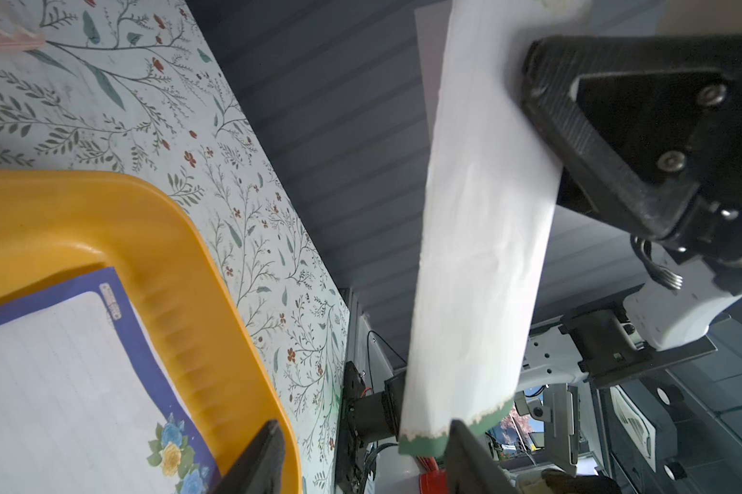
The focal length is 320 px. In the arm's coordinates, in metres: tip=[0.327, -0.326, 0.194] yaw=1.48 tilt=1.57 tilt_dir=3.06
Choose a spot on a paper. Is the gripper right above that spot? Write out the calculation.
Paper: pixel (492, 174)
Spot straight below the gripper: below the image
Gap right in the image ≈ -0.036 m
Gap up in the image ≈ 0.047 m
Image right, in the arm's axes = (cos(yaw), sin(yaw)) = (cos(1.48), sin(1.48)) = (0.091, 0.996)
Image up, in the arm's axes = (-sin(yaw), cos(yaw)) = (-0.996, 0.091)
Move = gap right × image right + gap up × image up = -0.036 × (0.091, 0.996) + 0.047 × (-0.996, 0.091) = (-0.050, -0.032) m
Target = tip + move = (0.327, -0.326) + (-0.050, -0.032) = (0.277, -0.358) m
Length of the move = √((-0.050)² + (-0.032)²) = 0.059 m
Lined up (within 0.02 m)? 0.059 ≥ 0.02, so no
